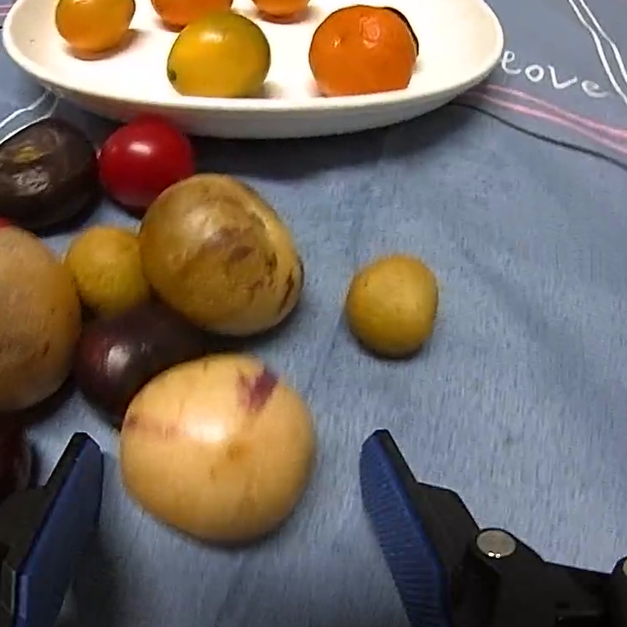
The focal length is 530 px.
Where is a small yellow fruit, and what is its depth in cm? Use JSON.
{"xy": [391, 301], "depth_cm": 13.0}
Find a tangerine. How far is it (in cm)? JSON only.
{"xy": [362, 50], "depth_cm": 17.8}
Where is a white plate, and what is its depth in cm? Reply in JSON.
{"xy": [457, 27], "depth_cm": 23.3}
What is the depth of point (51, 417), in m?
0.129
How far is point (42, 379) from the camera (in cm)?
11.5
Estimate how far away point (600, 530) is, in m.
0.104
